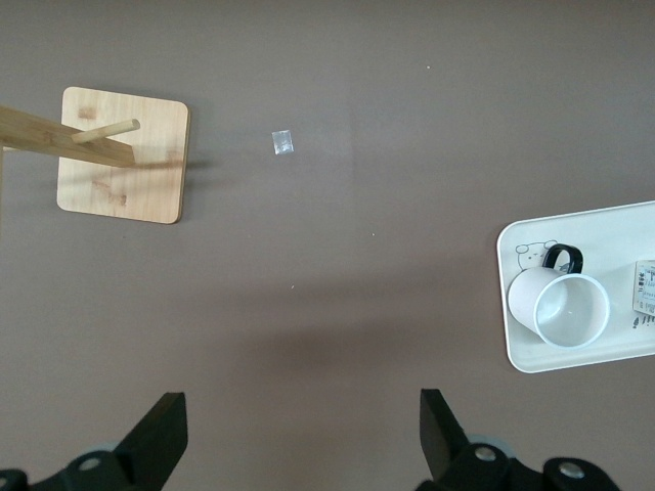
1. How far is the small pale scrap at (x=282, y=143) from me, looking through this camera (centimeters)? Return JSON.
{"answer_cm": 52.7}
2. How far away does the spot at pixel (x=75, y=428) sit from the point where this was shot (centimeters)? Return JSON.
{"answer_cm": 56.3}
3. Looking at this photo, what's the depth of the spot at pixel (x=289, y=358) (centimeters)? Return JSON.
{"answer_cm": 55.9}
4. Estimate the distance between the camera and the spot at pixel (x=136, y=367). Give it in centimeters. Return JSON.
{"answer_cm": 55.5}
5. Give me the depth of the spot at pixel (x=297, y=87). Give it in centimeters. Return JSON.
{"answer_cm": 51.9}
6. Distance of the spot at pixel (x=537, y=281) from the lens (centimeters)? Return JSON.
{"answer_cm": 50.4}
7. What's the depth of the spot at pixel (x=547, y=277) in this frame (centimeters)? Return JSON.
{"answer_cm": 50.4}
